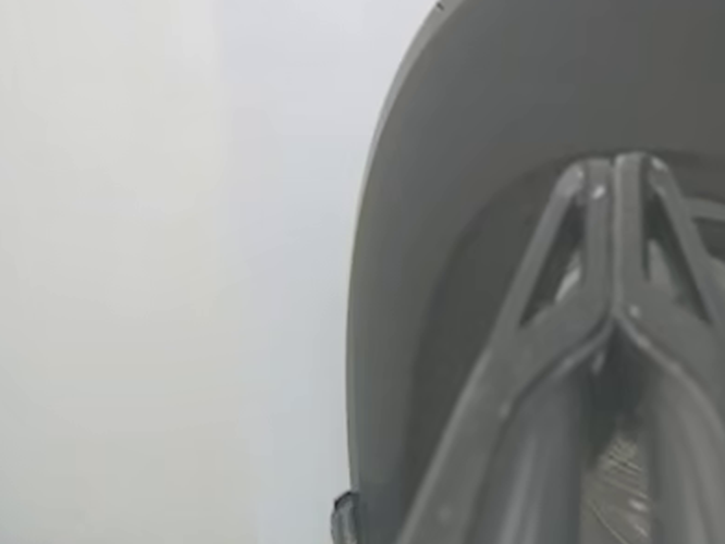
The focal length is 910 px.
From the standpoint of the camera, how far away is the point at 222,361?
1.178 meters

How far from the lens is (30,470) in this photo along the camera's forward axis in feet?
4.257

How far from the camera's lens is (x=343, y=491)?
0.495 metres

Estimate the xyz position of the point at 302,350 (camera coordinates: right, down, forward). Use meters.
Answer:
(-0.028, 0.038, 0.492)

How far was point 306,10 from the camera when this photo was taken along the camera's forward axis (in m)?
0.450

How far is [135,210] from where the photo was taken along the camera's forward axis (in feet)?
3.799

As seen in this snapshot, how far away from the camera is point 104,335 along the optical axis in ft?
3.992

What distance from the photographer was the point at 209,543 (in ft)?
4.115

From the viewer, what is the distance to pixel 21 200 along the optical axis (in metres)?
1.201

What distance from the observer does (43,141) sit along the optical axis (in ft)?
3.837

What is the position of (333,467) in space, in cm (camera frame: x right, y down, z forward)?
(-1.2, 9.6, 49.8)
